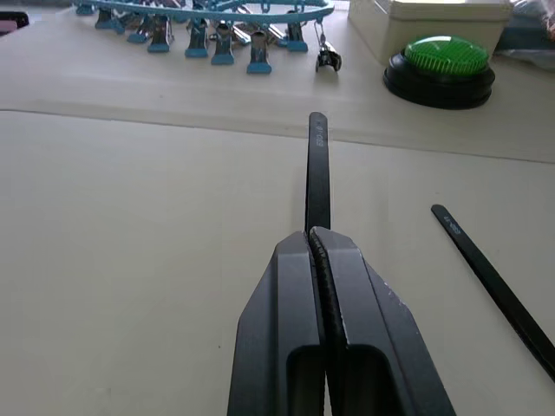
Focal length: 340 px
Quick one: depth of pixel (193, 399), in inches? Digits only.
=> 3.7
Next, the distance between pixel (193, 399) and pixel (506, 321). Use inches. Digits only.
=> 4.2
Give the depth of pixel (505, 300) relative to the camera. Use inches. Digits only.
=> 4.7
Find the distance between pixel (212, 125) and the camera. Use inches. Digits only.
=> 7.8
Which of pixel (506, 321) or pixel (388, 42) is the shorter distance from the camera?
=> pixel (506, 321)
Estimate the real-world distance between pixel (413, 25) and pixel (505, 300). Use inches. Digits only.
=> 8.9
